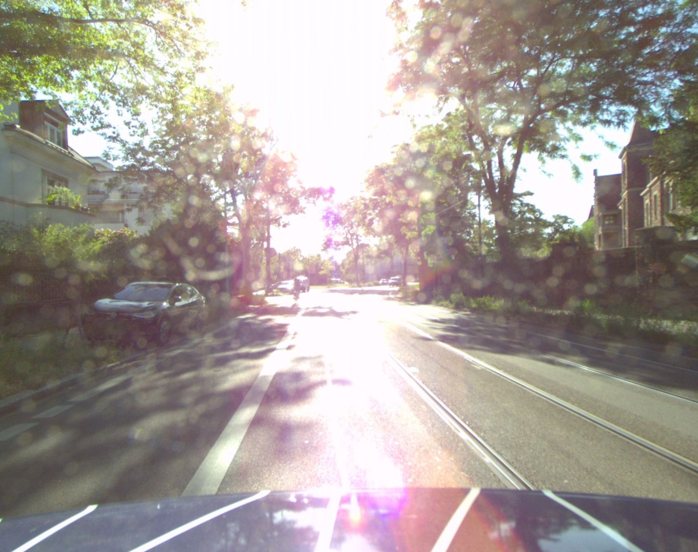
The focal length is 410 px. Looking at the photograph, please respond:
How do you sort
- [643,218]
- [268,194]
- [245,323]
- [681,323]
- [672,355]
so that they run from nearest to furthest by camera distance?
[672,355] → [681,323] → [245,323] → [268,194] → [643,218]

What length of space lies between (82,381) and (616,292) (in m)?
15.9

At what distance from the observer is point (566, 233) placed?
77.8 m

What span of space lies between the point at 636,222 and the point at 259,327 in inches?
2352

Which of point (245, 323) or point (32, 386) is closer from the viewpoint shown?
point (32, 386)

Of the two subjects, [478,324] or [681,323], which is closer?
[681,323]

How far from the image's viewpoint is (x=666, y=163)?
52.3 feet

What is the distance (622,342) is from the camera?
961cm

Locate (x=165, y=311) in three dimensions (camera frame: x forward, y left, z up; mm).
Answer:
(10341, 4749, -910)

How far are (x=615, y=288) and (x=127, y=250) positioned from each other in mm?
22459

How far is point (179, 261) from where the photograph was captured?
28990 mm

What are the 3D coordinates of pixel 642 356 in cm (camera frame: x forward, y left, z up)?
(852, -598, -165)

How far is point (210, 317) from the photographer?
610 inches

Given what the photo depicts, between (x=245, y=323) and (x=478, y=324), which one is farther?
(x=245, y=323)

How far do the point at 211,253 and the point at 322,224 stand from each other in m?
45.7

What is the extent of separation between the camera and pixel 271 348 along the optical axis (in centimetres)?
1008

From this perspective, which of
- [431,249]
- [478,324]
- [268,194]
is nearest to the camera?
[478,324]

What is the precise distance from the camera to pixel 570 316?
1151cm

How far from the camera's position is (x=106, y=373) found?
7.58m

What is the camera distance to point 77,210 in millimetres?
20119

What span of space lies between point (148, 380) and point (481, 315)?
13518 millimetres

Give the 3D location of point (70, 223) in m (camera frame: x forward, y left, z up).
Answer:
(19.41, 13.54, 2.50)

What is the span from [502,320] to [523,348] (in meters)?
5.63
